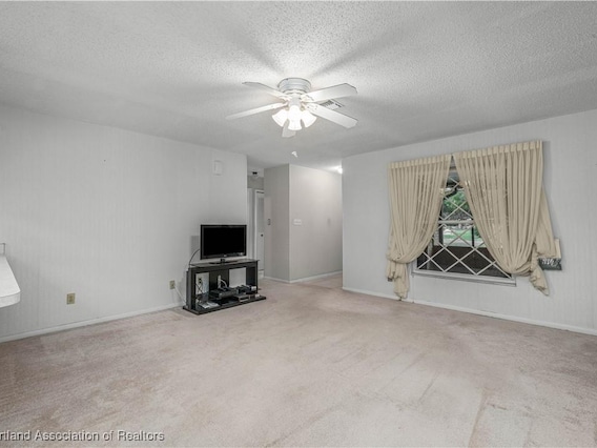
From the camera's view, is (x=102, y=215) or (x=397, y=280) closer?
(x=102, y=215)

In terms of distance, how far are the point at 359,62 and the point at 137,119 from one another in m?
2.60

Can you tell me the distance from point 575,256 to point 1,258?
5724mm

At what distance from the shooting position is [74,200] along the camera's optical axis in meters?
3.59

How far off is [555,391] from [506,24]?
2425 millimetres

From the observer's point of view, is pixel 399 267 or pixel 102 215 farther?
pixel 399 267

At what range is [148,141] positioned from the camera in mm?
4155

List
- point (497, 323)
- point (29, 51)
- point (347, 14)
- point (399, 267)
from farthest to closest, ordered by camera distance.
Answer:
point (399, 267), point (497, 323), point (29, 51), point (347, 14)

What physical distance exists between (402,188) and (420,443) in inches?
138

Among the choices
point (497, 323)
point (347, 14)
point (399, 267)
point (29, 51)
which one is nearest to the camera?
point (347, 14)

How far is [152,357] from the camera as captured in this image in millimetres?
2717

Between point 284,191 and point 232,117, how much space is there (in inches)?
135

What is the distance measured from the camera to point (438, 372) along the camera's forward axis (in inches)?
92.4

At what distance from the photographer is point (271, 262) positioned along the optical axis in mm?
6481

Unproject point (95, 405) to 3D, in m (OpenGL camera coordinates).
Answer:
(-1.28, -1.15, -2.00)

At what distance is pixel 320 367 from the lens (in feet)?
8.08

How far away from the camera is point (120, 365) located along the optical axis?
2567mm

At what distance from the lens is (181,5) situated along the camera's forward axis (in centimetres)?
172

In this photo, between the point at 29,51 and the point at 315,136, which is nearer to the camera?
the point at 29,51

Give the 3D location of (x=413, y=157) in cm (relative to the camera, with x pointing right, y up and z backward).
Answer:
(172, 99, -454)

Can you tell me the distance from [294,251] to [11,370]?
14.1 ft

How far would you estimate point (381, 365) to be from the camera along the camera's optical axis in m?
2.48

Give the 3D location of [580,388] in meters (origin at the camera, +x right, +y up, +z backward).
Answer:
(1.97, -1.15, -2.09)
